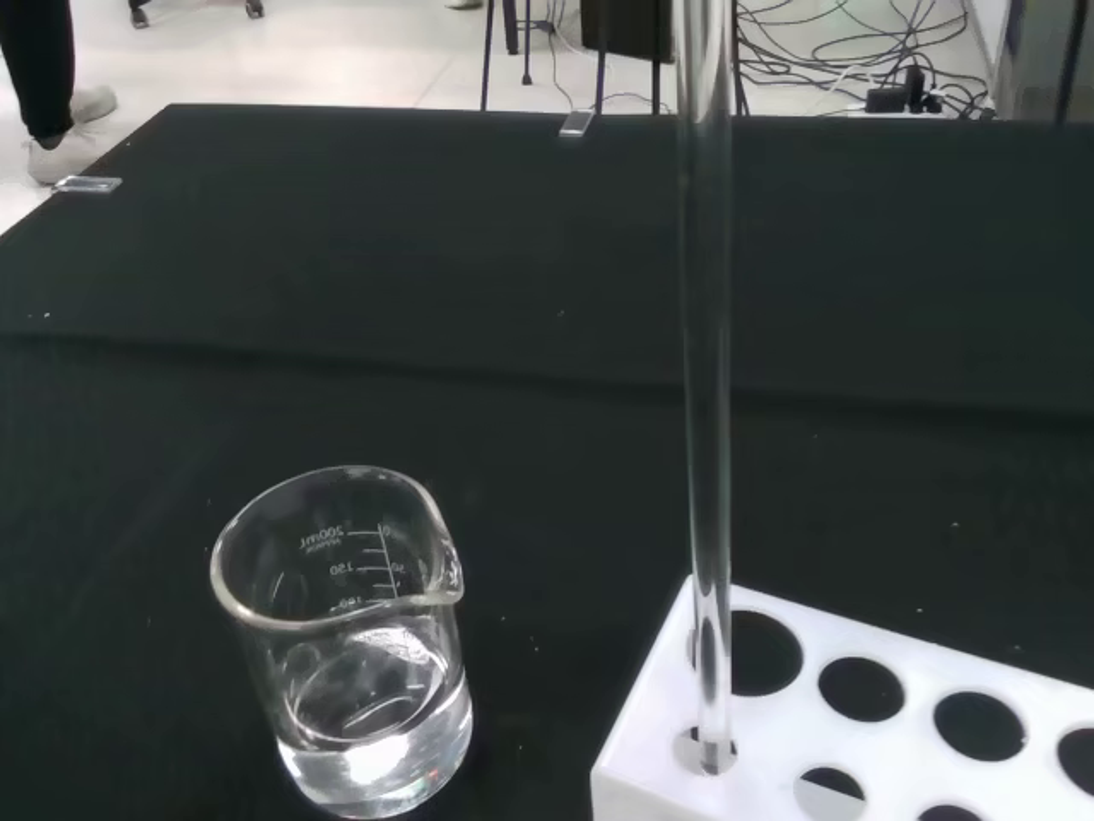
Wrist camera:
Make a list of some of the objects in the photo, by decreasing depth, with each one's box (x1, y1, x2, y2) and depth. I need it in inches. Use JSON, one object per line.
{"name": "glass beaker", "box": [210, 467, 472, 818], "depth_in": 14.1}
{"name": "white test tube rack", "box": [591, 580, 1094, 821], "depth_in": 9.9}

